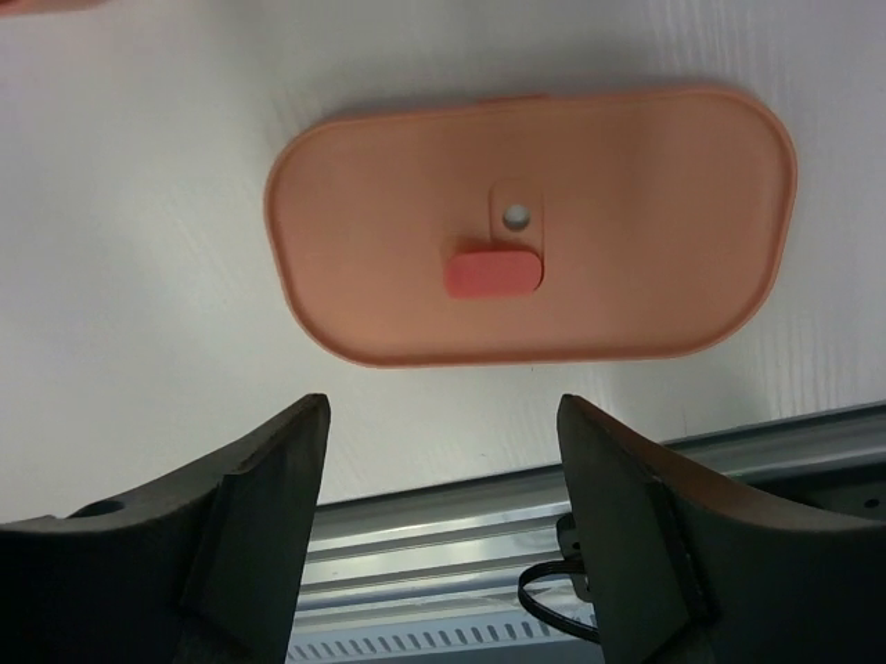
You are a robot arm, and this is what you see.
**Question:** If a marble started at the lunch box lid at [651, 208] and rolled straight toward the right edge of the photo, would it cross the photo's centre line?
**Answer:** no

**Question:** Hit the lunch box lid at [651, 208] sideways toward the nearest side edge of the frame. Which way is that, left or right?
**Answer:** right

